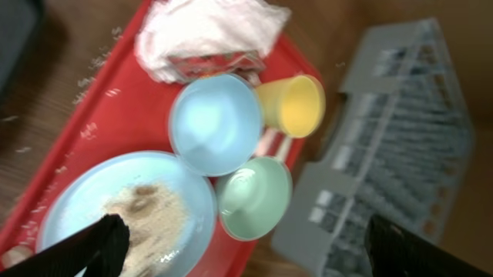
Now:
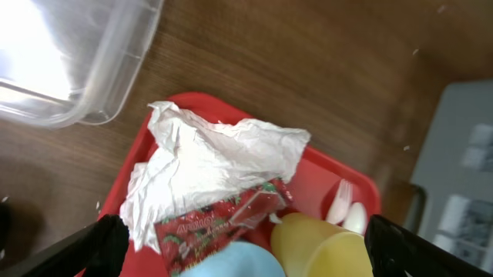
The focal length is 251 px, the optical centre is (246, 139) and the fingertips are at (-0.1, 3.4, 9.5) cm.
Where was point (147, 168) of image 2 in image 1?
[165, 6]
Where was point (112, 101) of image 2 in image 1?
out of view
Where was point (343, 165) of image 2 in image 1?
[303, 57]
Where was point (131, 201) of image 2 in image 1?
[151, 31]
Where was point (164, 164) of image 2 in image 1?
[179, 3]
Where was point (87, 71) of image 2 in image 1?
out of view
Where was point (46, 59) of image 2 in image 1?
out of view
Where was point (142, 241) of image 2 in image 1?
[156, 68]
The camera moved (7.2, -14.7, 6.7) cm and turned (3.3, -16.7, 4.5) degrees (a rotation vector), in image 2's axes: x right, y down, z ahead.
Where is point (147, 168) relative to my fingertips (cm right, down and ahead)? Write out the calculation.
Match in image 1: (165, 6)
Lens distortion: small
Corrected for the turn = (165, 6) rotated by (-3.3, 16.7, -4.5) degrees = (233, 34)
Shift in y = 34 − 168 = -134 px
Pixels from centre = 34 − 139 = -105 px
Depth = (focal length × move down − pixels from centre × move ahead) / shift = (251 × (-14.7) − (-105) × 6.7) / (-134) = (-3689.7 − (-703.5)) / (-134) = -2986.2 / (-134) = 22.3 cm
Right of the camera = (x − centre x) × depth / focal length = (147 − 246) × 22.3 / 251 = -8.8 cm
Down from the camera = (y − centre y) × depth / focal length = (168 − 139) × 22.3 / 251 = 2.6 cm
From the fingertips = (right, down, depth) − fingertips = (-8.8, 2.6, 22.3) − (-0.1, 3.4, 9.5) = (-8.7, -0.8, 12.8) cm
Between the fingers? no
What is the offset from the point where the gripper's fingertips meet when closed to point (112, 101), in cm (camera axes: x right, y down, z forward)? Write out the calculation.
Match in image 1: out of view, so can't triangulate
Depth ≈ 22.0 cm
Right of the camera ≈ -11.9 cm
Down from the camera ≈ -3.3 cm
From the fingertips = (right, down, depth) − fingertips = (-11.9, -3.3, 22.0) − (-0.1, 3.4, 9.5) = (-11.8, -6.7, 12.5) cm
Between the fingers? no
